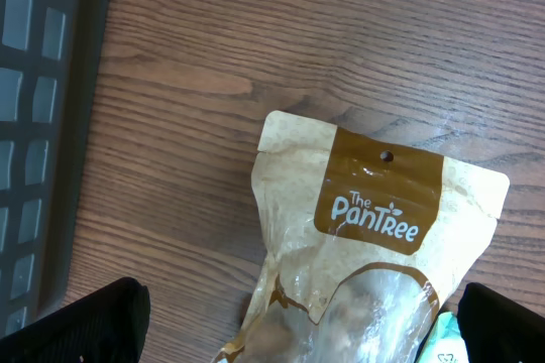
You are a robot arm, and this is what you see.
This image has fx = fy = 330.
**distance left right from fingers to the brown PanTree pouch? Give it in centimeters. A rough figure will do.**
5 cm to the right

**Along the direction of approach, how far does the brown PanTree pouch lie ahead of the tips? Give it in centimeters. A rough figure will do.**
9 cm

